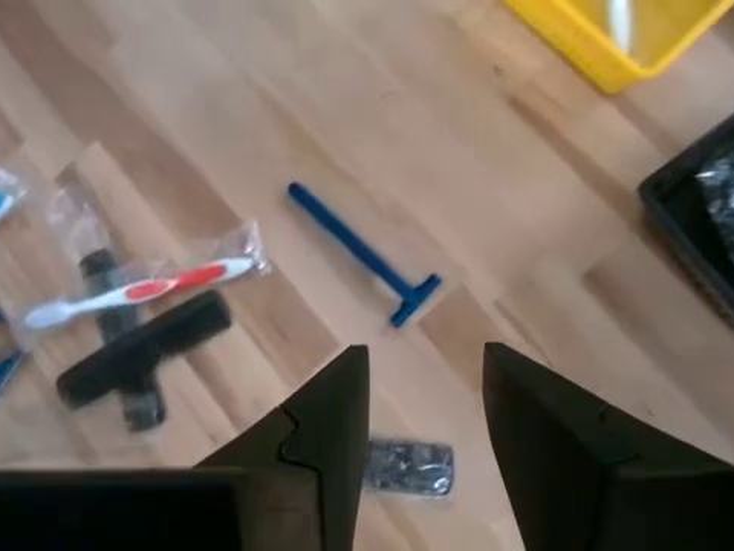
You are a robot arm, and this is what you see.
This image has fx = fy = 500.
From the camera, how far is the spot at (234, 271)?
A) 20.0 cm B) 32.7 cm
B
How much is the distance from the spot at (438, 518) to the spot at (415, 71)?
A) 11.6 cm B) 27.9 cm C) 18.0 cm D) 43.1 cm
B
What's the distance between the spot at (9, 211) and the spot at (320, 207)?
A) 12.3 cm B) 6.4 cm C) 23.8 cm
C
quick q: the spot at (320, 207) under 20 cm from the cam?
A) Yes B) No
B
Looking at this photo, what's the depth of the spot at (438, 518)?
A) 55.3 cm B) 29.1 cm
B
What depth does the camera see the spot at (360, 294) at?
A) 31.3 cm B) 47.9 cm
A
